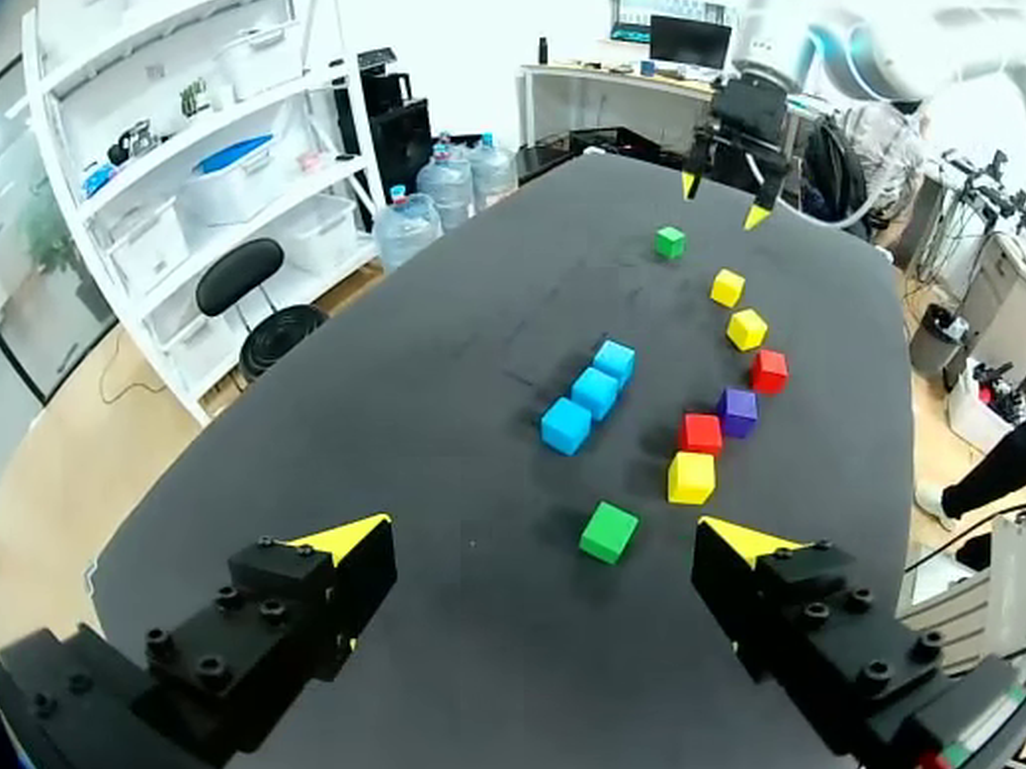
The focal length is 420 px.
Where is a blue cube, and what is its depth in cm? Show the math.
Pixel: (566, 426)
Endpoints: (552, 448), (578, 405)
Size in pixels = √((578 - 552)² + (448 - 405)²) = 50 px
Actual size ≈ 4.1 cm
Distance from the camera = focal length × actual size / size in pixels = 420 × 4.1 / 50 = 34.4 cm
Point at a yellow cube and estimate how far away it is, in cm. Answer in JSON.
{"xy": [692, 471], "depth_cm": 29.7}
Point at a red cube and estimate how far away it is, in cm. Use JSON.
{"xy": [702, 429], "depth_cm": 32.2}
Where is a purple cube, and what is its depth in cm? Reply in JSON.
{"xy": [736, 406], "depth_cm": 33.6}
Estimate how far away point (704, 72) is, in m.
2.14
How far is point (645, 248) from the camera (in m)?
0.56
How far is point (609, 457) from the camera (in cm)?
34.2
